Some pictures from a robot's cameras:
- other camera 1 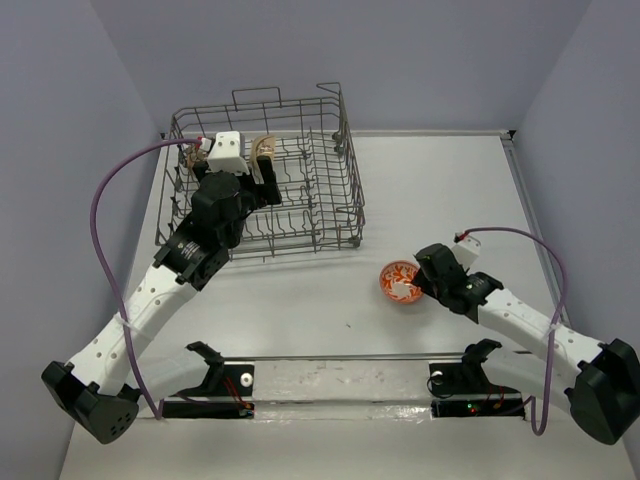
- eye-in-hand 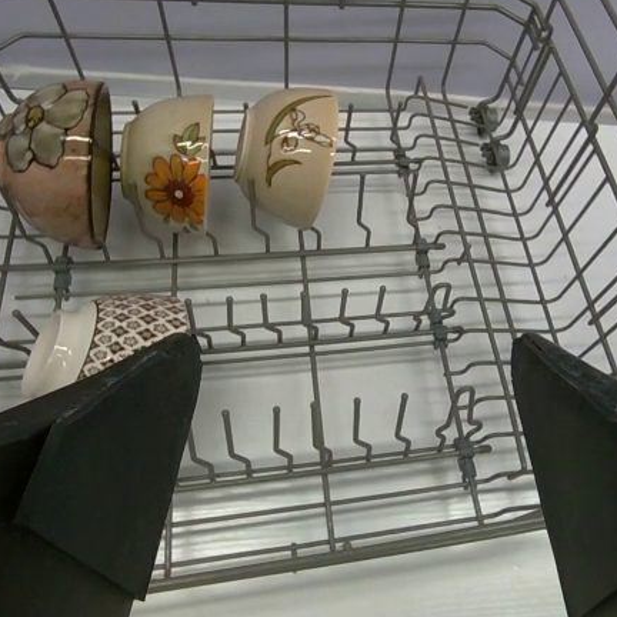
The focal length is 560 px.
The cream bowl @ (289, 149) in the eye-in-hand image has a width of 7.3 centimetres.
